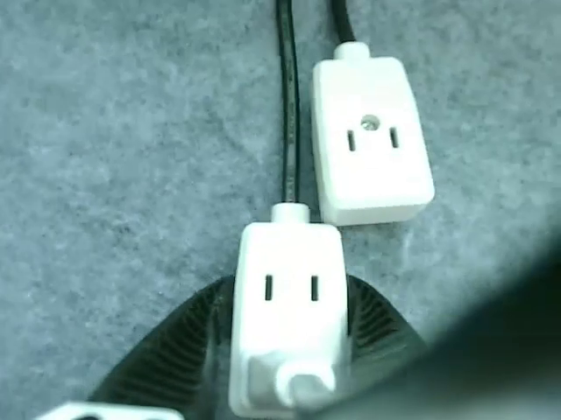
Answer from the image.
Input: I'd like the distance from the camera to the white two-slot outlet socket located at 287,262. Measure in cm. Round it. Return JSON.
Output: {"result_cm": 10}
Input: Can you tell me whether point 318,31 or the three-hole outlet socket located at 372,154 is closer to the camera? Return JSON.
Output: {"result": "three-hole outlet socket located at 372,154"}
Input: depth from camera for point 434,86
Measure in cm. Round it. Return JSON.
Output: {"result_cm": 13}
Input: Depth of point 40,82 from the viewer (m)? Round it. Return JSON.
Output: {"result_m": 0.13}
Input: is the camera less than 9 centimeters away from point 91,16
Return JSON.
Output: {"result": false}
